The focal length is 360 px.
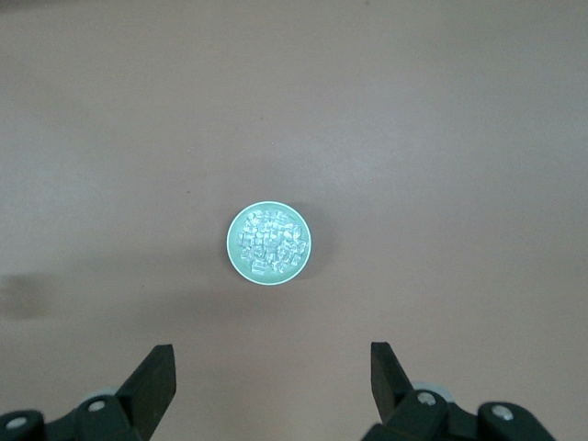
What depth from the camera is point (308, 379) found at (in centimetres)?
63.8

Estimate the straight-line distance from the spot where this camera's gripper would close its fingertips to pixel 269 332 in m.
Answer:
0.488

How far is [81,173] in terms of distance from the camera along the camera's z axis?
61.0 centimetres

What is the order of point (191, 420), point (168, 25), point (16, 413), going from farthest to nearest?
point (191, 420), point (168, 25), point (16, 413)

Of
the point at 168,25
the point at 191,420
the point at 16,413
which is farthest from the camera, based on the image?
the point at 191,420

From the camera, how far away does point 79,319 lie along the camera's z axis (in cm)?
62.9

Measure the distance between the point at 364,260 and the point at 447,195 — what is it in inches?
7.22

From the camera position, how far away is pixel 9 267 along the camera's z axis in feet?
2.040

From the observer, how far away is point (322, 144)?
60.7cm

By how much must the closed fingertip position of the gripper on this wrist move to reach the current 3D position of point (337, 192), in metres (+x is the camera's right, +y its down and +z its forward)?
(0.082, -0.110, 0.449)

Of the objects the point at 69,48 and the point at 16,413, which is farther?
the point at 69,48

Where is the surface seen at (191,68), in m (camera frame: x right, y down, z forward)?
(-0.177, -0.259, 0.597)

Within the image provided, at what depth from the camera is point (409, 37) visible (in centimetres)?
59.4

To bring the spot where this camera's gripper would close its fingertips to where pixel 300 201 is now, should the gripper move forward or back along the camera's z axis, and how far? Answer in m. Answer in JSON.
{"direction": "forward", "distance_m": 0.450}

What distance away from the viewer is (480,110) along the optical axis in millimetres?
604

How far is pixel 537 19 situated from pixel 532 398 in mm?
665

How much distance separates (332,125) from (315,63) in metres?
0.106

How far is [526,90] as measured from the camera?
601 millimetres

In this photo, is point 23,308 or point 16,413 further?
point 23,308

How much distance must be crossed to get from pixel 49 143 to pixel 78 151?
0.170 ft

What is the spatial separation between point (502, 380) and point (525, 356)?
0.200ft

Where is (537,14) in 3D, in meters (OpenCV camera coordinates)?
(0.405, -0.348, 0.591)

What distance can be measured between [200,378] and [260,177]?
37.5cm

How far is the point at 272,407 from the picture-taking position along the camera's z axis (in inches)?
25.29

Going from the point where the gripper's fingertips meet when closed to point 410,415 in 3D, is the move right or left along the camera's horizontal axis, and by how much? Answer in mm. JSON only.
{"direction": "right", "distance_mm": 43}

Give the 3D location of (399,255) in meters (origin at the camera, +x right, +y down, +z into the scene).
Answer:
(0.180, 0.059, 0.621)
